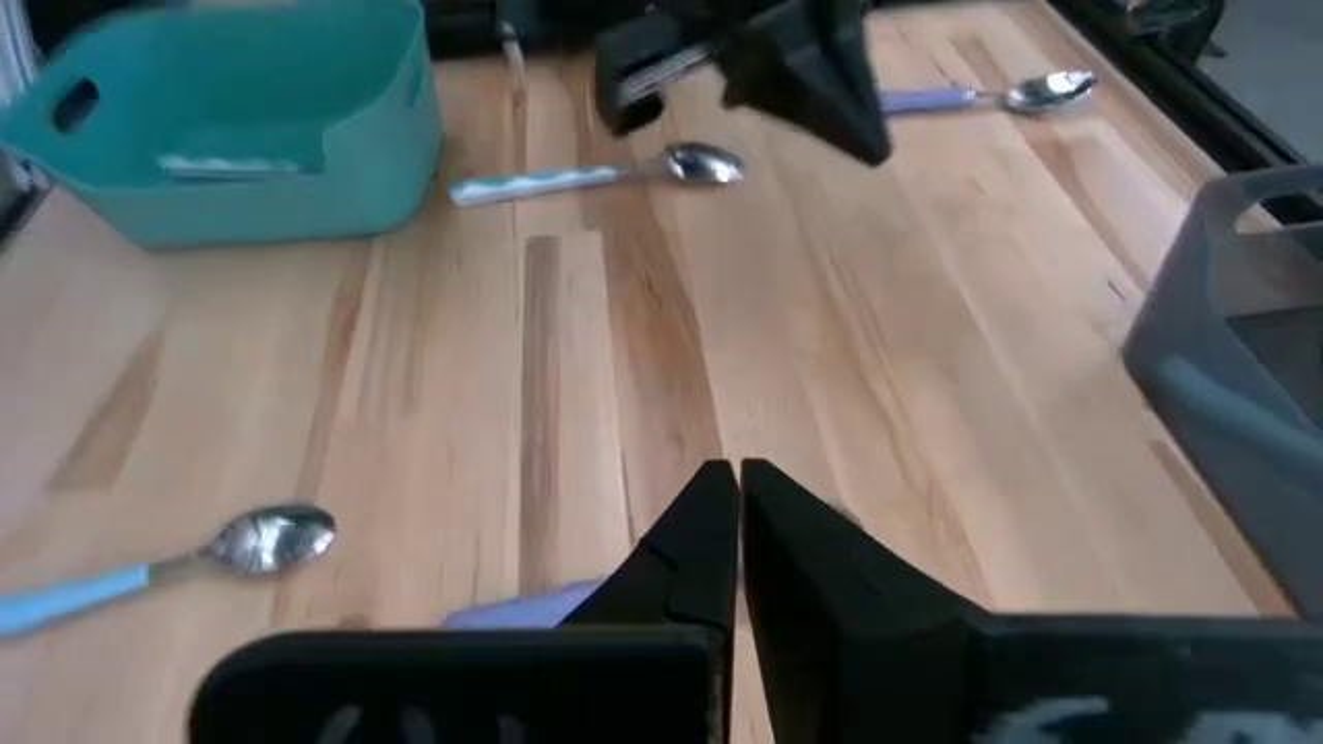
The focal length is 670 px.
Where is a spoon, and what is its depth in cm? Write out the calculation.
Pixel: (691, 162)
Edges: (458, 183), (739, 160)
Span in pixels = sqrt((739 - 458)**2 + (183 - 160)**2) = 282 px
Actual span ~ 17.3 cm
Distance = focal length * actual span / span in pixels = 670 * 17.3 / 282 = 41.1 cm
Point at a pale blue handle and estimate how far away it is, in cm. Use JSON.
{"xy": [34, 608], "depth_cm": 26.1}
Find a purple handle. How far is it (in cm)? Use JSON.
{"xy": [939, 100], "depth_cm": 43.9}
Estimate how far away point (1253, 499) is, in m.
0.247
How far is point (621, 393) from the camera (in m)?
0.315
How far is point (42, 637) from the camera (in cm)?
25.9
